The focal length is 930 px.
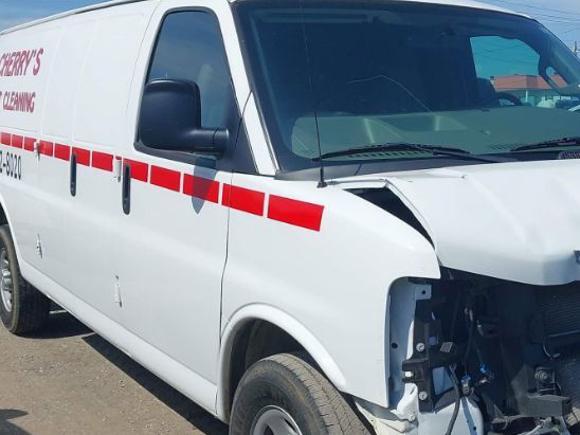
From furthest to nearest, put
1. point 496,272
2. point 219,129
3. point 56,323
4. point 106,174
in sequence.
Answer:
point 56,323 → point 106,174 → point 219,129 → point 496,272

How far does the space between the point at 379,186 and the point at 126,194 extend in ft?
6.05

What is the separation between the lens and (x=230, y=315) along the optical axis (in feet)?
12.5

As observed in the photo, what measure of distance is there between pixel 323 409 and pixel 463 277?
0.68m

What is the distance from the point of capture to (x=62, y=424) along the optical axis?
216 inches

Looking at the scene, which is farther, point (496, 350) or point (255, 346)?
point (255, 346)

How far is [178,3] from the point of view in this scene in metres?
4.58

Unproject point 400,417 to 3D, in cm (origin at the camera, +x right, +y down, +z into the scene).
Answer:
(36, 65, 295)

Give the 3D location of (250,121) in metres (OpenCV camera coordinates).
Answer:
(-0.15, -0.38, 3.76)

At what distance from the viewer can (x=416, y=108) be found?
4.03 meters

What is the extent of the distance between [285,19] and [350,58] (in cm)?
33

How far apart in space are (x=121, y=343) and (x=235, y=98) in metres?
1.80

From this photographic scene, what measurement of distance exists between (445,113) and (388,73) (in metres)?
0.31

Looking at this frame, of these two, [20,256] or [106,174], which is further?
[20,256]

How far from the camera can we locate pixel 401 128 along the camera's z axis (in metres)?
3.85

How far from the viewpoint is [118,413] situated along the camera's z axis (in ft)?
18.5

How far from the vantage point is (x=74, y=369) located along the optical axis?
656 centimetres

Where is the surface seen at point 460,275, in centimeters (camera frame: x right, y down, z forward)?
(55, 19, 296)

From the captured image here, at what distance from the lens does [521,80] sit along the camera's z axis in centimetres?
453

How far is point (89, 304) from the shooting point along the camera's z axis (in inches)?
217

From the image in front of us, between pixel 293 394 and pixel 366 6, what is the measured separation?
1.91 m

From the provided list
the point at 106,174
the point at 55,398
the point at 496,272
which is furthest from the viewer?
the point at 55,398

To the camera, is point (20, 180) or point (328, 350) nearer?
point (328, 350)
